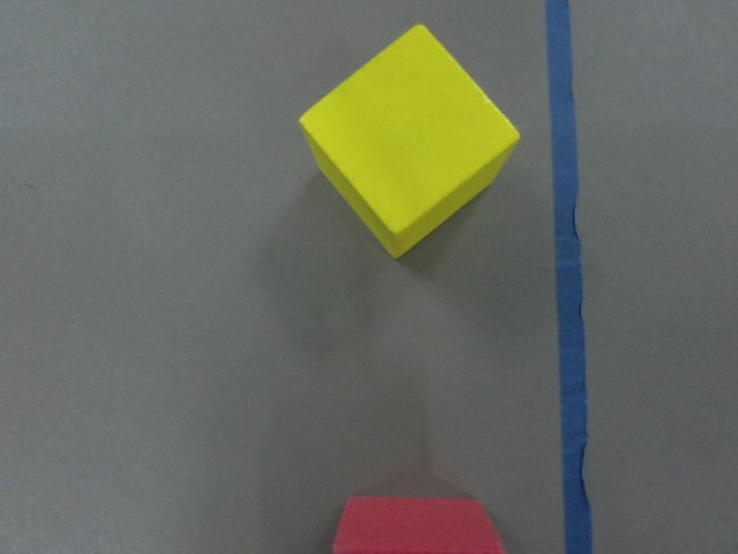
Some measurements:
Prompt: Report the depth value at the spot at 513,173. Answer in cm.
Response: Roughly 22 cm.

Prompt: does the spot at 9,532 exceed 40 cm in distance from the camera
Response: no

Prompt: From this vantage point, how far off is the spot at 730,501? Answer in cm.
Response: About 20 cm.

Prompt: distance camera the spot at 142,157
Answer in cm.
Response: About 22 cm.

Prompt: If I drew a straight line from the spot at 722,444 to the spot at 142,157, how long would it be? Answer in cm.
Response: It's about 26 cm.

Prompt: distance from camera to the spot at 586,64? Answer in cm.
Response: Around 22 cm.

